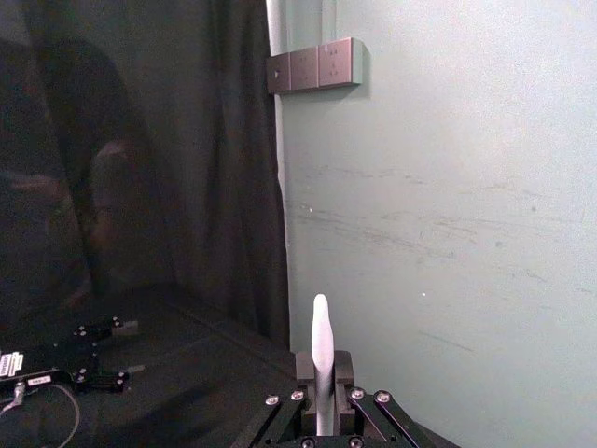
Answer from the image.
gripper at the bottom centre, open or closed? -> closed
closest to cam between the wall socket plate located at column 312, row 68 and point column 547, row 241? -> point column 547, row 241
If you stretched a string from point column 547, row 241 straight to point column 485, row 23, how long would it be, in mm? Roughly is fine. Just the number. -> 376
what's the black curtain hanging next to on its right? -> a pale grey wall
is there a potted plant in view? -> No, there's no potted plant in view.
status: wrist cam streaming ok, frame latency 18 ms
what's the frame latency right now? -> 18 ms
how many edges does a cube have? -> 12
